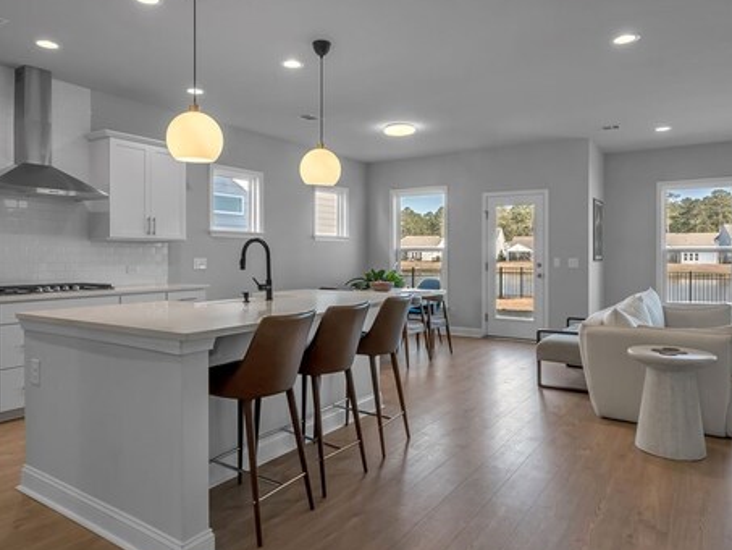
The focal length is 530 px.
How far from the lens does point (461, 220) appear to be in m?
8.03

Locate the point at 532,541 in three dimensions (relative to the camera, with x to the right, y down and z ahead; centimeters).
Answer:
(70, 113, 225)

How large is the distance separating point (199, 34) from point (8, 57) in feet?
5.37

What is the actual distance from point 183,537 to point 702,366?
297cm

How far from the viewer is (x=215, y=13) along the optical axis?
3322 millimetres

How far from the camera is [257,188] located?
262 inches

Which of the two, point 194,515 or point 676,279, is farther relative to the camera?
point 676,279

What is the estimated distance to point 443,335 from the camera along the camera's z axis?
8.01 meters

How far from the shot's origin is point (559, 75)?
14.8ft

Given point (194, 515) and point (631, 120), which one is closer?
point (194, 515)

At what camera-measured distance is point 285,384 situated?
2.38 m

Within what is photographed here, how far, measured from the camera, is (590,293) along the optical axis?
23.3 ft

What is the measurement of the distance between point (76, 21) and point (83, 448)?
272 centimetres

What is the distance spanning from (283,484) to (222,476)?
451 mm

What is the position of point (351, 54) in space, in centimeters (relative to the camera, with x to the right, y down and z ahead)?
(-11, -169, 401)

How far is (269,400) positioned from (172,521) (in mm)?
1110

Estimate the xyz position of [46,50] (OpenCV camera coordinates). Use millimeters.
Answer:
(-2383, -1668, 3889)

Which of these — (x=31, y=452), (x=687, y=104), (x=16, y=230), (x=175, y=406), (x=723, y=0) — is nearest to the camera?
(x=175, y=406)

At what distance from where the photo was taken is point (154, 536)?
2.11m

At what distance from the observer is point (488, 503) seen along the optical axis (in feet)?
8.48

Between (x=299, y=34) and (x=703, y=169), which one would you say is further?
(x=703, y=169)

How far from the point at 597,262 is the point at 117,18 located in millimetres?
6573

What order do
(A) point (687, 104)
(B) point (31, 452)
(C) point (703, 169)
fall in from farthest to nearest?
1. (C) point (703, 169)
2. (A) point (687, 104)
3. (B) point (31, 452)
